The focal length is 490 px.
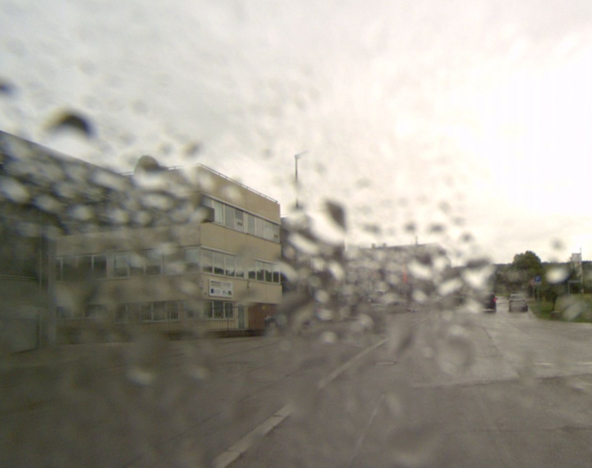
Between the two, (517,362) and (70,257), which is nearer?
(517,362)

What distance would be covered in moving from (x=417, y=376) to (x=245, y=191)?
2697 centimetres

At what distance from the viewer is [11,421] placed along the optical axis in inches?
304

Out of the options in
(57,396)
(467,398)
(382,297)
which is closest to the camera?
(467,398)

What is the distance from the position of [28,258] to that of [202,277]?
43.7ft

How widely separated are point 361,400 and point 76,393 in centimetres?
524

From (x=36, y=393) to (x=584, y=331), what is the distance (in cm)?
2159

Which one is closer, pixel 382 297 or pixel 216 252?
pixel 216 252

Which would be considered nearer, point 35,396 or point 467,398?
point 467,398

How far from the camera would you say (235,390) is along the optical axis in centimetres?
899

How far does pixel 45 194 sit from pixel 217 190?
14.7m

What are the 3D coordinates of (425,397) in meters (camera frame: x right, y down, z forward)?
(2.32, 2.90, 8.18)

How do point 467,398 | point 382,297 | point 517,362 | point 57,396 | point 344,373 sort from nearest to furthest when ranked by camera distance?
point 467,398 < point 57,396 < point 344,373 < point 517,362 < point 382,297

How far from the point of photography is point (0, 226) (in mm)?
17582

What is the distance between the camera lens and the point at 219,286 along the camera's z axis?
32030mm

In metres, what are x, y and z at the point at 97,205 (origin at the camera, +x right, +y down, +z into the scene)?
(-5.95, -0.78, 17.70)

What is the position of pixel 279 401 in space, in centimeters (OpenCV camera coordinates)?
(-20, 269, 784)

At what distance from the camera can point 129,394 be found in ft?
30.1

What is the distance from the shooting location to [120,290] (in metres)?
34.4

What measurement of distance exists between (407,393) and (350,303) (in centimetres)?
3624

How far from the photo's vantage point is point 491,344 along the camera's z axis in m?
17.3

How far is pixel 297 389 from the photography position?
28.5ft

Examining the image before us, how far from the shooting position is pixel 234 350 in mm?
16384
